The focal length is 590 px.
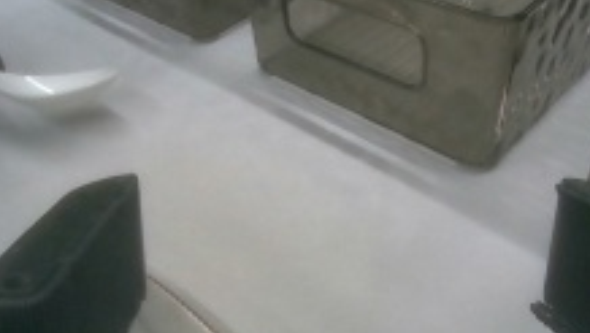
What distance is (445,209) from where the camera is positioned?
0.250 meters

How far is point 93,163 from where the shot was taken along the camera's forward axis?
29.4cm

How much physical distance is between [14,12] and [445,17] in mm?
336

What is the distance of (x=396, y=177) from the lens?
0.268m

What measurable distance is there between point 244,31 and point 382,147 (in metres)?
0.143

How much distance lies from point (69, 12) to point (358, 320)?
1.065ft

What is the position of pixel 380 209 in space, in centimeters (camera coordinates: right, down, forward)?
(3.7, 1.9, 25.3)

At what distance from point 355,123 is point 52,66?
199 millimetres

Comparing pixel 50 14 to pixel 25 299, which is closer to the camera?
pixel 25 299

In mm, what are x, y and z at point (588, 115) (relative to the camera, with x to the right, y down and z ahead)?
(144, -25, 289)

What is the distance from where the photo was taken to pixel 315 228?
0.249 m

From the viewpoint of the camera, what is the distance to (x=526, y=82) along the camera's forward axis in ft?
0.814

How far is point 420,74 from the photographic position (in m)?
0.262

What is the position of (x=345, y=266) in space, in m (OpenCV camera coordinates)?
(0.020, 0.040, 0.233)

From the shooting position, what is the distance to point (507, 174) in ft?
0.861

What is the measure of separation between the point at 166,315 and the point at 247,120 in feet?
0.400

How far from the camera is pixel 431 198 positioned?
256mm

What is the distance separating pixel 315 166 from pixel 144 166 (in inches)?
3.30

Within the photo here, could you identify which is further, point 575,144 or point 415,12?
point 575,144

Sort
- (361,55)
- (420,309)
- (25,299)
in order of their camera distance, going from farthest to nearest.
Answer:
(361,55), (420,309), (25,299)

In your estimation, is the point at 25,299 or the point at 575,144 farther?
the point at 575,144

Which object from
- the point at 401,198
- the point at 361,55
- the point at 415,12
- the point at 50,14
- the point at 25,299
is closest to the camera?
the point at 25,299

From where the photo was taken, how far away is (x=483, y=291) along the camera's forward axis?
21.9cm
